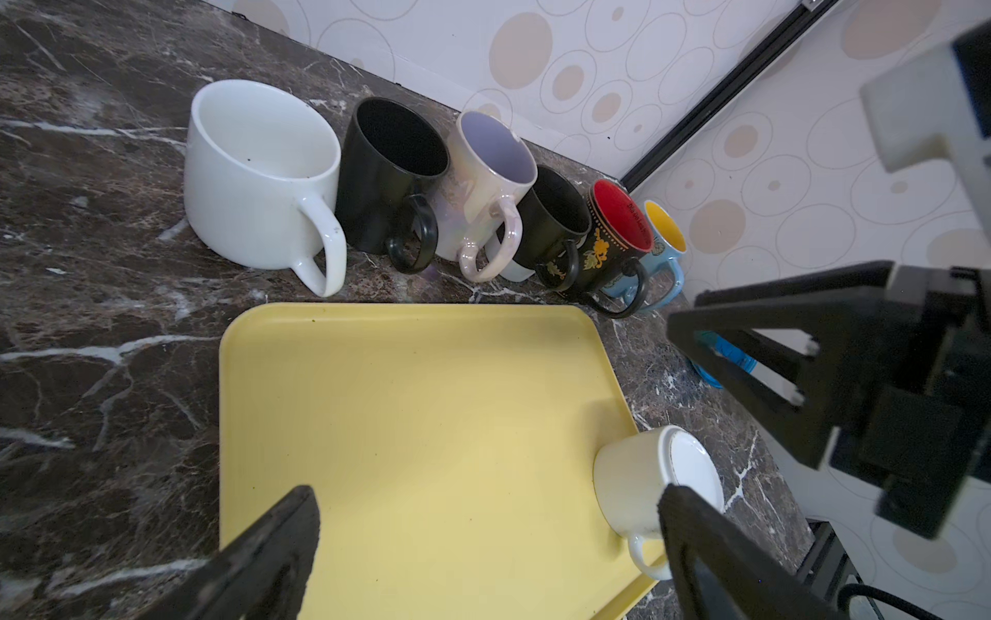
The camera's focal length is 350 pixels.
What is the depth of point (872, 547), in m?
0.541
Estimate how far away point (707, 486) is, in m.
0.303
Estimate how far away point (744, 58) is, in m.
0.666
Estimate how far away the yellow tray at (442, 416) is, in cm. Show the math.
True span: about 30.4 cm
Edges: (220, 461), (593, 461)
Apparent span = 593 - 220 = 373 px
Depth = focal length * true span / apparent span = 350 * 30.4 / 373 = 28.5 cm
